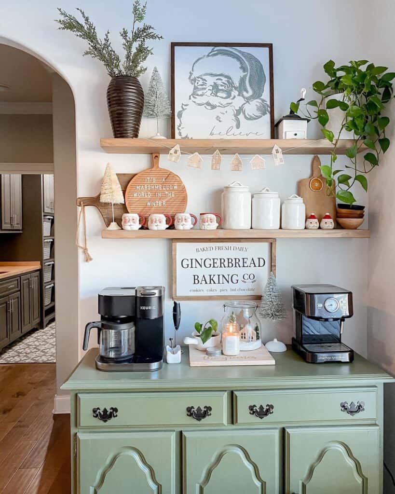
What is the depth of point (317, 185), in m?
2.029
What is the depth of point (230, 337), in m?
1.778
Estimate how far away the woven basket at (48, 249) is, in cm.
622.7
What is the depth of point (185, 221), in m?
1.894
